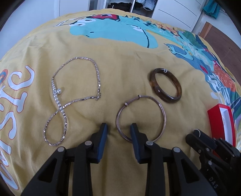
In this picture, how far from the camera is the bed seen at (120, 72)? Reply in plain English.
The camera is 14.4 cm from the bed seen at (120, 72).
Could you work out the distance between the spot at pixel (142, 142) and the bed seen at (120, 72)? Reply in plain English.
It's about 10.8 cm.
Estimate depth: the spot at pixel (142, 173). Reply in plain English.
Somewhere near 8.2 cm.
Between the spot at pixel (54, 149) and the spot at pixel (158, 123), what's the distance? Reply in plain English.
Roughly 13.5 cm in a straight line.
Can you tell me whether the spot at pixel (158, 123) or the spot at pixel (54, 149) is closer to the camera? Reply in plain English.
The spot at pixel (54, 149) is nearer.
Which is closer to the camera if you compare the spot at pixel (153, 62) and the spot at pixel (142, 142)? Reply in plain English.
The spot at pixel (142, 142) is closer to the camera.
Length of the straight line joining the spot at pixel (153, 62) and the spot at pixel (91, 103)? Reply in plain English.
I get 15.4 cm.
